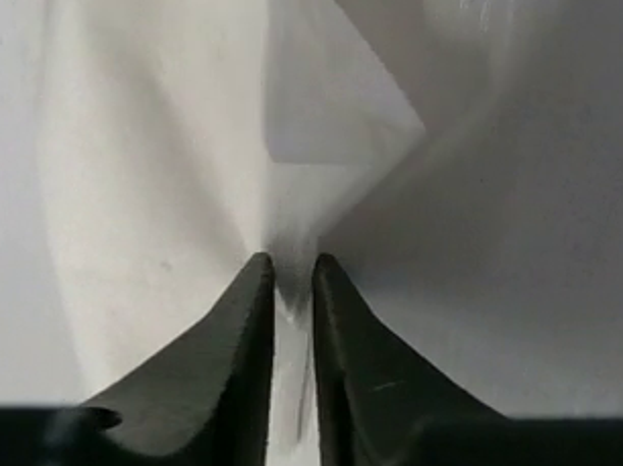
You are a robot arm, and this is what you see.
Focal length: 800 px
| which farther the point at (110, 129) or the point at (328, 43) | point at (110, 129) |
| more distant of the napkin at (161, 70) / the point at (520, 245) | napkin at (161, 70) |
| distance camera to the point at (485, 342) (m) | 0.14 |
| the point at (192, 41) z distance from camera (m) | 0.15 |
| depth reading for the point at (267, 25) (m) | 0.14 |
